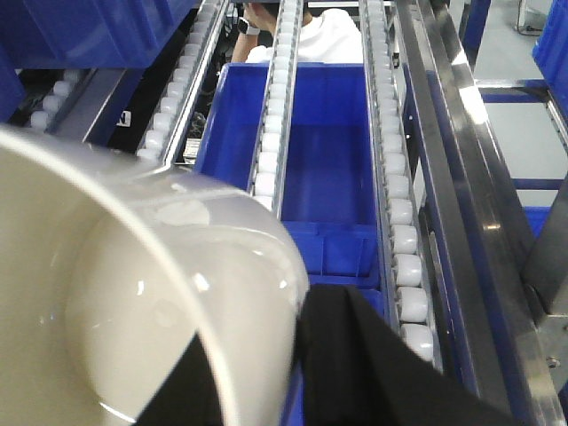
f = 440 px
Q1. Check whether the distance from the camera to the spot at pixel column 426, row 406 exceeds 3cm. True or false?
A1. true

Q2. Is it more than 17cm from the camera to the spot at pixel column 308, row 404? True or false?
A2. false

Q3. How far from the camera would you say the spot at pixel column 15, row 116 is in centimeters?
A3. 60.5

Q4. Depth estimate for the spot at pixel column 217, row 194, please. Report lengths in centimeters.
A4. 11.3

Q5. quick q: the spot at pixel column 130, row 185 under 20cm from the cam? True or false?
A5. true

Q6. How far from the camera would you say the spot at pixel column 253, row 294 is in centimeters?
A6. 9.3

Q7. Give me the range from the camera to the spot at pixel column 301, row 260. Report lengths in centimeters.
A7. 12.9

